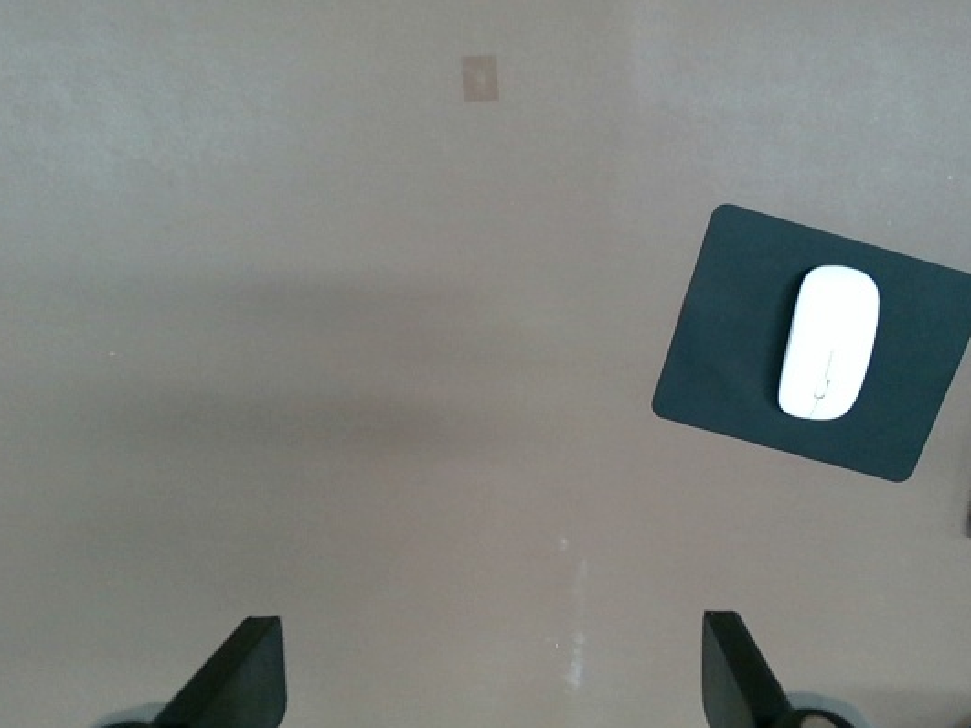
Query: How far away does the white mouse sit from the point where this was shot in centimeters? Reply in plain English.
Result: The white mouse sits about 49.0cm away.
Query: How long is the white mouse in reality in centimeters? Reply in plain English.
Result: It comes to about 11.0cm.
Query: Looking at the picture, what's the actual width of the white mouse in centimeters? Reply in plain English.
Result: That'd be about 6.0cm.
